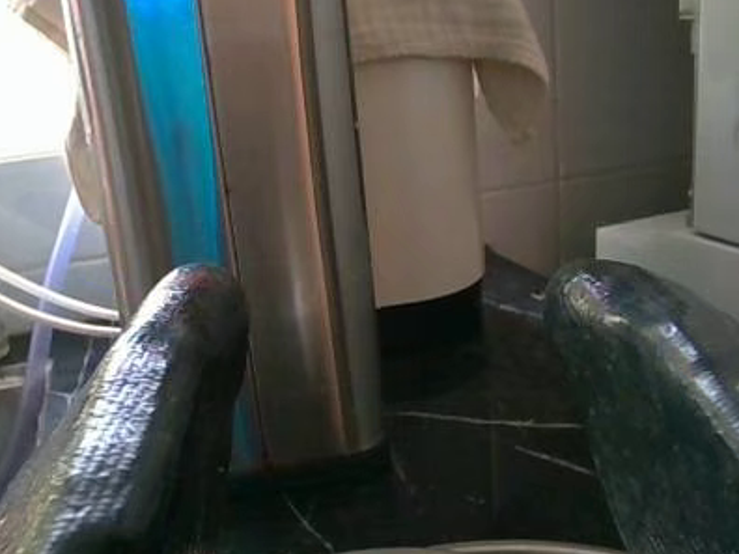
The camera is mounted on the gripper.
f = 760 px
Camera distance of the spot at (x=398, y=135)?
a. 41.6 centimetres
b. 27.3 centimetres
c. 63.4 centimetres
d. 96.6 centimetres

a. 41.6 centimetres

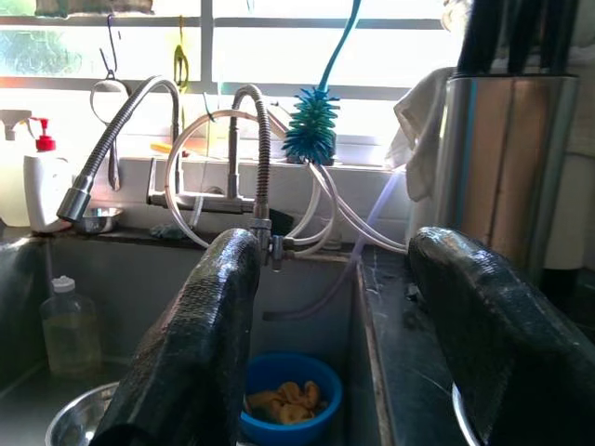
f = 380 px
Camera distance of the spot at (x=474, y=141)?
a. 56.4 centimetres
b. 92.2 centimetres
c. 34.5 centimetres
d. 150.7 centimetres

c. 34.5 centimetres

